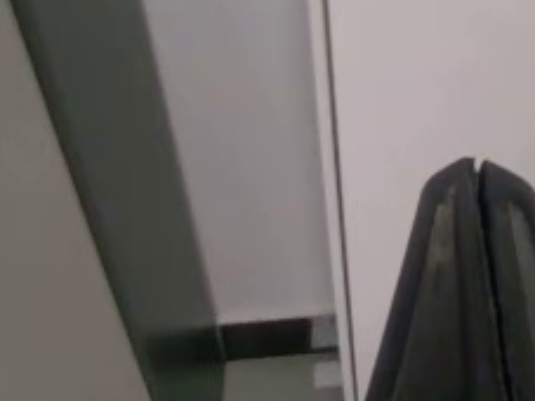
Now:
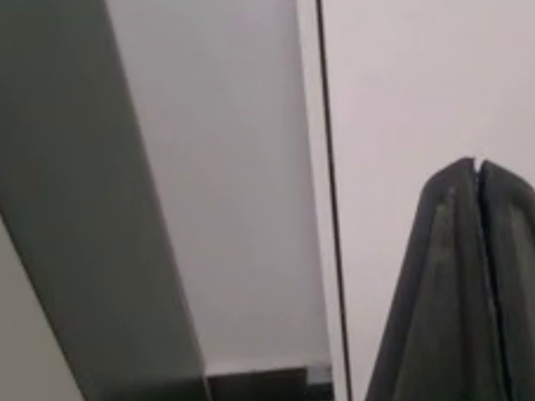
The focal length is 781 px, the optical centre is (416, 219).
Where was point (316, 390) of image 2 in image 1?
[321, 343]
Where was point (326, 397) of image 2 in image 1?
[331, 353]
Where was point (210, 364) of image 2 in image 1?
[222, 314]
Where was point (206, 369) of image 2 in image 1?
[218, 318]
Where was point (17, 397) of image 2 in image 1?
[60, 303]
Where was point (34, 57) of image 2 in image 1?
[80, 0]
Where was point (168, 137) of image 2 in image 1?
[187, 93]
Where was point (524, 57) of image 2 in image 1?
out of view
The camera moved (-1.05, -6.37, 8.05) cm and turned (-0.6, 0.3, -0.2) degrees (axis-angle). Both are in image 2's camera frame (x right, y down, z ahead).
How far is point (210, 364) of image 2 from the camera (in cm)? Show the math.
Same point in image 1: (222, 314)
Lens distortion: small
Without the rotation = (222, 314) rotated by (0.6, -0.3, 0.2) degrees = (218, 305)
Parallax in y = 305 − 364 = -59 px
Pixels from centre = 305 − 219 = 86 px
Depth = (focal length × move down − pixels from centre × move ahead) / parallax = (781 × (-6.37) − 86 × 8.05) / (-59) = (-4974.97 − 692.3) / (-59) = -5667.27 / (-59) = 96.1 cm
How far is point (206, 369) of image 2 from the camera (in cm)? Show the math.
Same point in image 1: (218, 318)
Lens distortion: small
Without the rotation = (218, 318) rotated by (0.6, -0.3, 0.2) degrees = (214, 309)
Parallax in y = 309 − 369 = -60 px
Pixels from centre = 309 − 219 = 90 px
Depth = (focal length × move down − pixels from centre × move ahead) / parallax = (781 × (-6.37) − 90 × 8.05) / (-60) = (-4974.97 − 724.5) / (-60) = -5699.47 / (-60) = 95.0 cm
